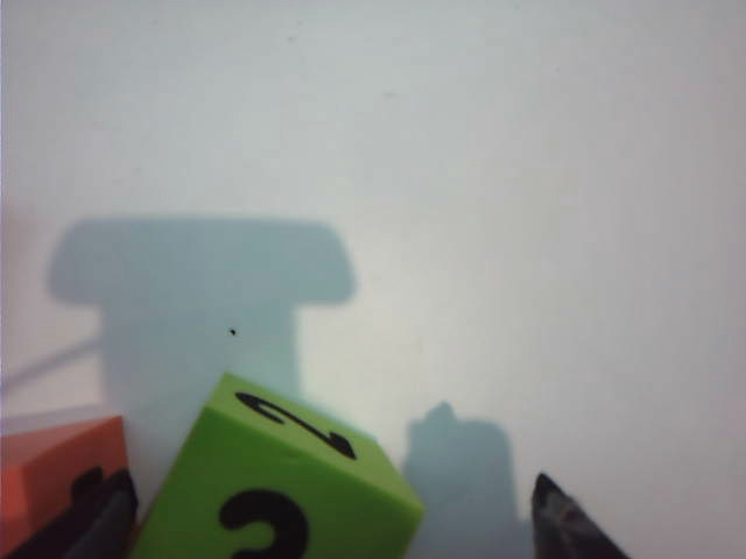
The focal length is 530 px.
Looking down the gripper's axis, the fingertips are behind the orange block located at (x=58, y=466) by 1.3 centimetres.
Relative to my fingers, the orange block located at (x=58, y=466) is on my left.
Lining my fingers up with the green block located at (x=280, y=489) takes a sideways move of 1.0 centimetres left.
